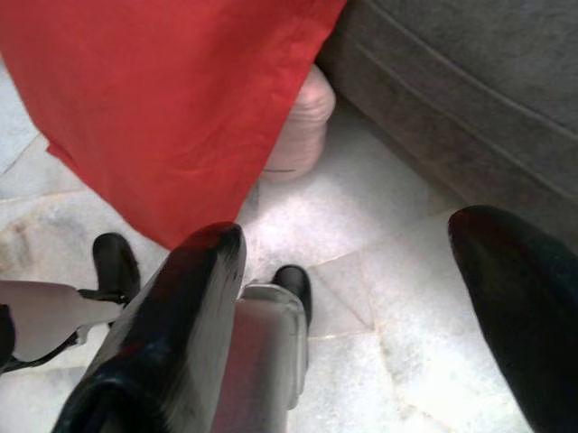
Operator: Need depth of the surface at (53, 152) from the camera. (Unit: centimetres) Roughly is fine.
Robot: 62 centimeters
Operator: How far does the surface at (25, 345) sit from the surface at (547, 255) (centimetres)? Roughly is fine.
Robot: 43 centimeters
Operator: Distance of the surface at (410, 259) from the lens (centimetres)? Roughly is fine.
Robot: 62 centimeters
